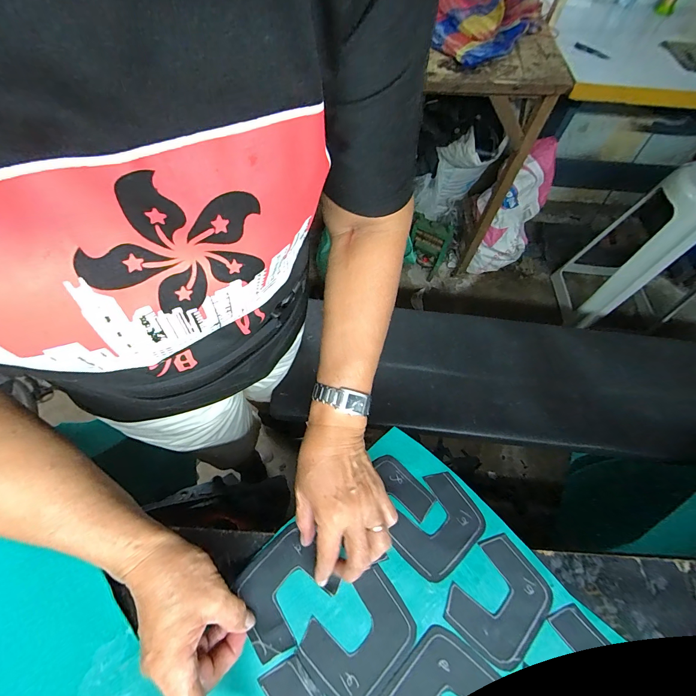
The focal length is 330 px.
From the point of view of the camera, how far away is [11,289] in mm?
139

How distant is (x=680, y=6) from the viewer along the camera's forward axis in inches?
52.76

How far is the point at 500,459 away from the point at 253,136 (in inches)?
44.74

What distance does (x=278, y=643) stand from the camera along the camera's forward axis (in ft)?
0.983

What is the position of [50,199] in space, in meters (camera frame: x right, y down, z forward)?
(-0.121, -0.060, 0.136)

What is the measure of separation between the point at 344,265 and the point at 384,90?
0.471 feet

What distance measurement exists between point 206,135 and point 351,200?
0.442 ft

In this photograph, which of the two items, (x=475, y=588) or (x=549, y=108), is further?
(x=549, y=108)

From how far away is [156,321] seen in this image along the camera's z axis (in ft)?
0.626

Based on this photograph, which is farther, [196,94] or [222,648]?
[222,648]

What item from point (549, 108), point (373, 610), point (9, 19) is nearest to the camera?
point (9, 19)

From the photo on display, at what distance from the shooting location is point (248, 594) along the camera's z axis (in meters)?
0.314

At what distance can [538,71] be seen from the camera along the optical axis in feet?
2.969

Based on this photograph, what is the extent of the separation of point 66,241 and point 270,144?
0.335 feet

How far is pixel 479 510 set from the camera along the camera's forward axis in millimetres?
362

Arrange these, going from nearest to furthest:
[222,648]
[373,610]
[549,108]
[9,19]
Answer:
[9,19] → [222,648] → [373,610] → [549,108]

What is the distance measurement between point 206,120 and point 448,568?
0.407 metres

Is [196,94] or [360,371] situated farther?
[360,371]

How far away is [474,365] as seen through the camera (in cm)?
69.3

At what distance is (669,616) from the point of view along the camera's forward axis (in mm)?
319

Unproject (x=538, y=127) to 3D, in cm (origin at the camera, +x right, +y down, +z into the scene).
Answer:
(59.7, -69.3, 105.1)

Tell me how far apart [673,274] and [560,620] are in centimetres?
182.8

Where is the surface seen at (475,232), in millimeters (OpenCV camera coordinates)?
(527, -479, 1384)
